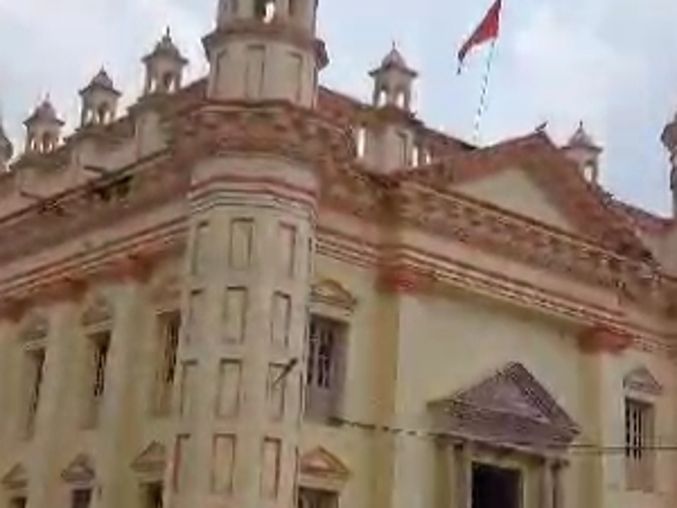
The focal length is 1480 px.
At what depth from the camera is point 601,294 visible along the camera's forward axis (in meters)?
29.6

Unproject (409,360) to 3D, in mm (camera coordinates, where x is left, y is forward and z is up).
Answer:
(-1230, 25758, -1840)

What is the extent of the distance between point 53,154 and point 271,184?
27.5ft

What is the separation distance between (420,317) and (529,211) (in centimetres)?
377

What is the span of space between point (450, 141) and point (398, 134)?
167 cm

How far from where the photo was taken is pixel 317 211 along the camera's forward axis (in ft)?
81.2

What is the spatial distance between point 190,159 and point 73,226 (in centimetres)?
480

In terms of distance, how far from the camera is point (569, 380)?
2885 centimetres

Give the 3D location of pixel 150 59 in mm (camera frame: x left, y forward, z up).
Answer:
(3655, 28703, 3762)

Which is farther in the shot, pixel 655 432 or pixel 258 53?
pixel 655 432

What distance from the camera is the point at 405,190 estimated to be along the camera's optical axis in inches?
1024

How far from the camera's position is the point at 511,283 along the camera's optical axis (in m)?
27.8

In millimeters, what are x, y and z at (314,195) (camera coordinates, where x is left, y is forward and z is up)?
(387, 24040, 951)

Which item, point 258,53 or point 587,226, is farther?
point 587,226

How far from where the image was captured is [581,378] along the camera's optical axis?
2909 cm

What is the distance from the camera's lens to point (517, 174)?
28.6 m

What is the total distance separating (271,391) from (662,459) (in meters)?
11.1

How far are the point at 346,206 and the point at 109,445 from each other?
589 cm

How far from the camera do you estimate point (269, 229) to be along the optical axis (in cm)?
2308

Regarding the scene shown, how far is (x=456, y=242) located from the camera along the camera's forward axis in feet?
88.6
